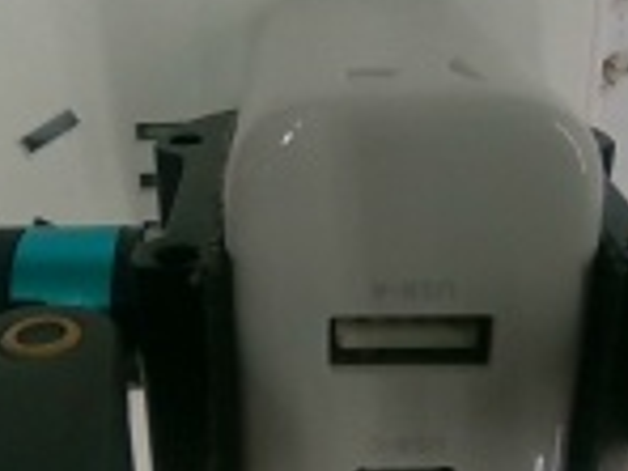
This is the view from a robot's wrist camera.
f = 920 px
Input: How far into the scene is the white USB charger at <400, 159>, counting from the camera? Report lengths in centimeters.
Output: 7.7 centimeters
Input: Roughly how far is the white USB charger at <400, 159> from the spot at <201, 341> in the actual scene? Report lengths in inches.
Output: 0.9 inches
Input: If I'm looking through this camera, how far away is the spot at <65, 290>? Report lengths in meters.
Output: 0.084 meters
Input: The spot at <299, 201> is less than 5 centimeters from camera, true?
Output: nope
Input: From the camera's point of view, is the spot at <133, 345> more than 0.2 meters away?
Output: nope
